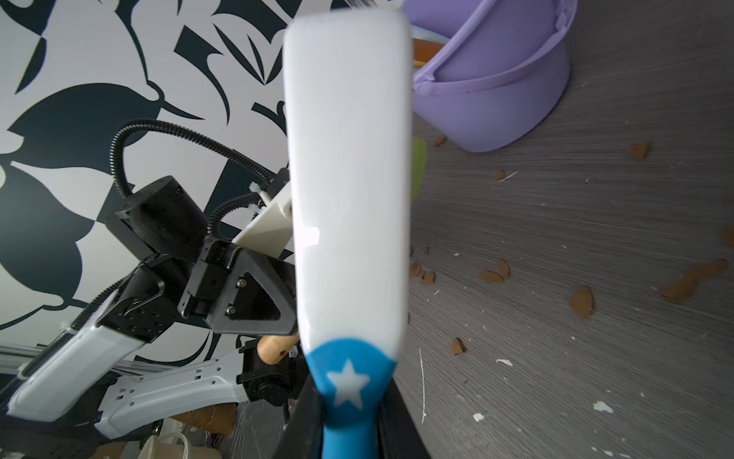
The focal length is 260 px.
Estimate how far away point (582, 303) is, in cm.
23.4
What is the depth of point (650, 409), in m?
0.185
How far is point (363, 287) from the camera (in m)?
0.066
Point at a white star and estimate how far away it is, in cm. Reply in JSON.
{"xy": [348, 381], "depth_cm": 6.7}
